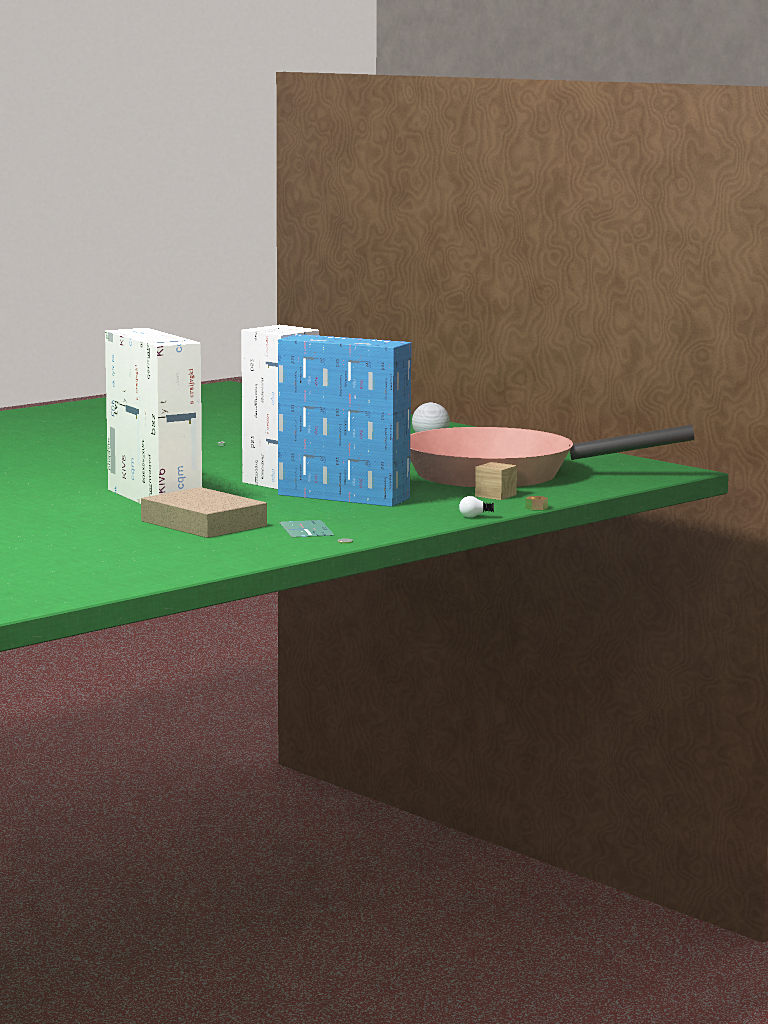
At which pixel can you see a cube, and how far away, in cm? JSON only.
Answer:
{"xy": [496, 480], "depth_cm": 294.1}

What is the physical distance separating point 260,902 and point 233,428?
746mm

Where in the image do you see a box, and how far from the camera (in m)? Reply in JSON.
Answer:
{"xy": [152, 413], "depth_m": 2.838}

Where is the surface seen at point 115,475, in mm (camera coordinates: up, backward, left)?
(48, -2960, 357)

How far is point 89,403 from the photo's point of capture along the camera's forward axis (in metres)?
3.67

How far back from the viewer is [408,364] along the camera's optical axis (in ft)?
9.51

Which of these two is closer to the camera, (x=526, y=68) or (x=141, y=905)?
(x=141, y=905)

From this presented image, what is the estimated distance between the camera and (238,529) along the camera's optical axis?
9.002 feet

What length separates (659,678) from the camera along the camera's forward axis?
3435 mm

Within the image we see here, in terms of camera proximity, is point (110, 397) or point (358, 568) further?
point (110, 397)

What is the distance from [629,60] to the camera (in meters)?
7.25

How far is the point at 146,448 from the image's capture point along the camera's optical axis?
286.5 cm

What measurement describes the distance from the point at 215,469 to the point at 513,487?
17.39 inches

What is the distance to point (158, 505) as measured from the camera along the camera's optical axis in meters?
2.77

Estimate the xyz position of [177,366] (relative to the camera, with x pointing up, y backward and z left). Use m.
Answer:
(0.185, -2.826, 0.262)

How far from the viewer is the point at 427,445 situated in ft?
10.41

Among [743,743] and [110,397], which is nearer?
[110,397]

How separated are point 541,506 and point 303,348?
372 mm

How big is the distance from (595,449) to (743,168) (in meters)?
0.47
